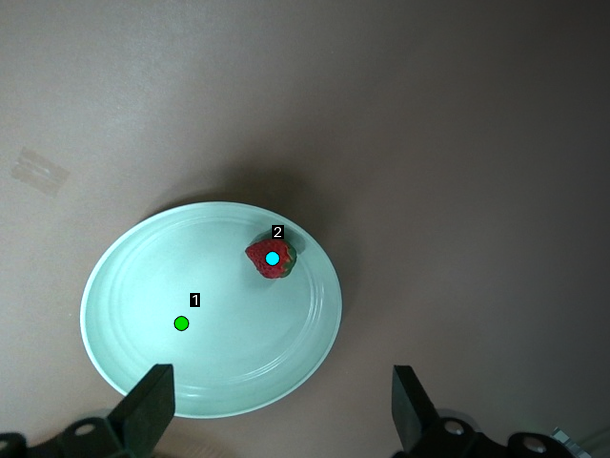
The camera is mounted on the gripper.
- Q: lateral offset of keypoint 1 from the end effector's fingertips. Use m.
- Left by 0.095 metres
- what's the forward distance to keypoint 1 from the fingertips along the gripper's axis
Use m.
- ~0.141 metres
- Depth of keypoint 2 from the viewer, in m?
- ~0.274 metres
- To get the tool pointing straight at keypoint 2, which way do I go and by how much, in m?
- Left by 0.016 metres; up by 0.034 metres
